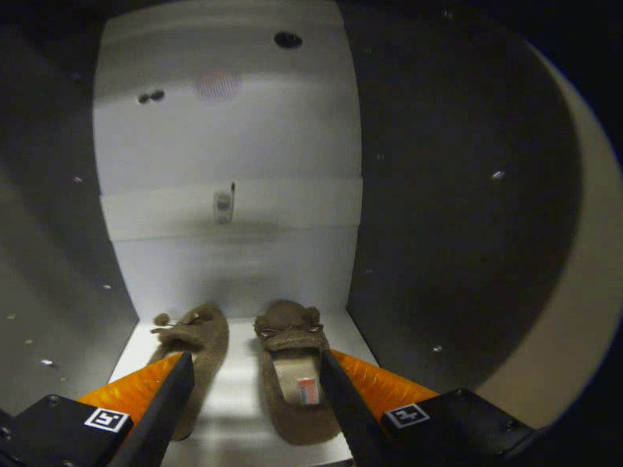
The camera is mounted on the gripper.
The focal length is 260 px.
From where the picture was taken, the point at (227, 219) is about 30.4 cm away.
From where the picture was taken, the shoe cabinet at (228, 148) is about 27.6 cm away.
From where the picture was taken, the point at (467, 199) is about 16.2 cm away.
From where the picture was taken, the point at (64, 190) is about 17.9 cm away.
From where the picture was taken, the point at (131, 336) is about 28.8 cm away.
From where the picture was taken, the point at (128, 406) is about 6.0 cm away.
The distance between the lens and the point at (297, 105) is 27.6 cm.
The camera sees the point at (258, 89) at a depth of 25.9 cm.
